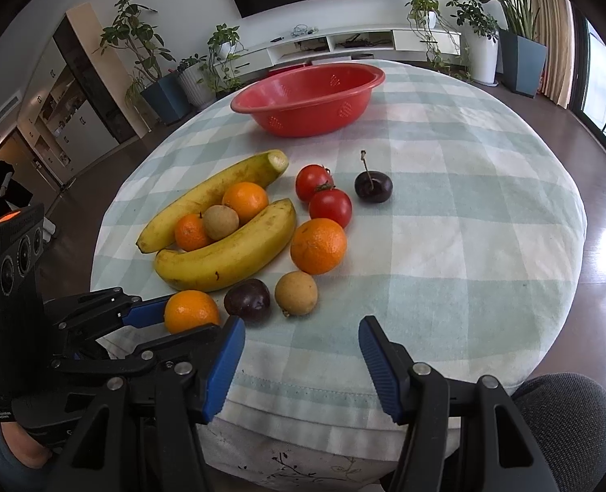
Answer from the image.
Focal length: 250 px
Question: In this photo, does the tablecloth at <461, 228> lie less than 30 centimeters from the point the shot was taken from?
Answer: yes

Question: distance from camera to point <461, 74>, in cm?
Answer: 125 centimeters

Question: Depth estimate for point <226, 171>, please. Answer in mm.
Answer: 213 millimeters

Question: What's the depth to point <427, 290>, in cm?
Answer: 14 centimeters

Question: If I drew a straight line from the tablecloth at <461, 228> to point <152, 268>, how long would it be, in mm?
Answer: 273 millimeters

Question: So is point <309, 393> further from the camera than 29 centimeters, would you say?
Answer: no

